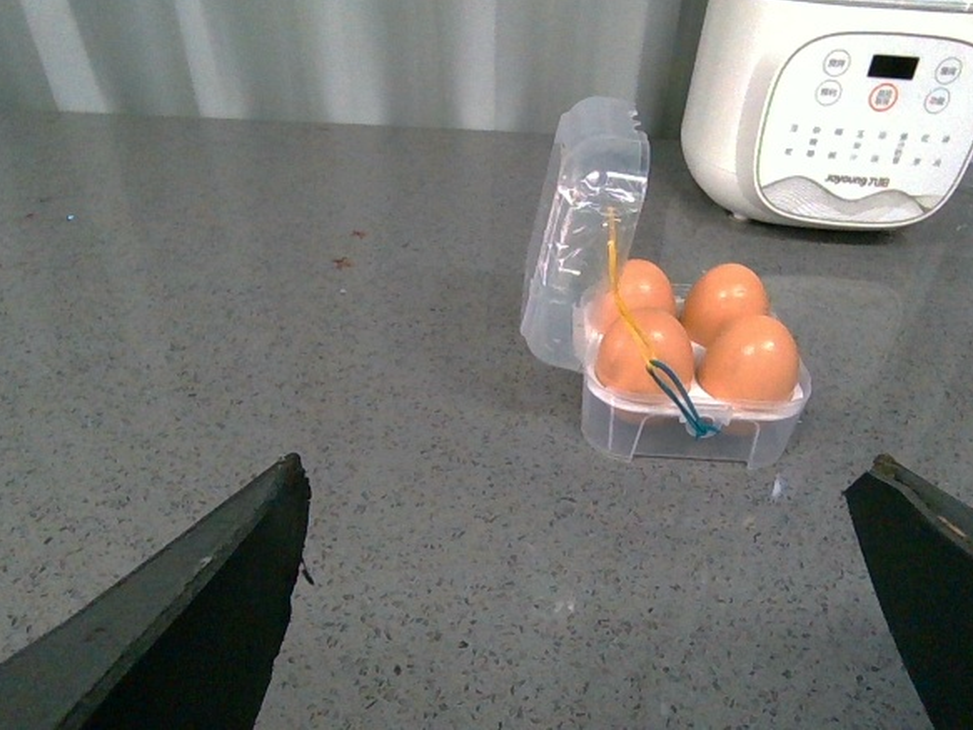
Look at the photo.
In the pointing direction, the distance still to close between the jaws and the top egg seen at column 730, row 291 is 21cm.
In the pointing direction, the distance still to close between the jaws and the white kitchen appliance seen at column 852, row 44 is 39cm.
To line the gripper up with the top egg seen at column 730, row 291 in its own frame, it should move 9cm right and 7cm down.
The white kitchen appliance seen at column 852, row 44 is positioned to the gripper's right.
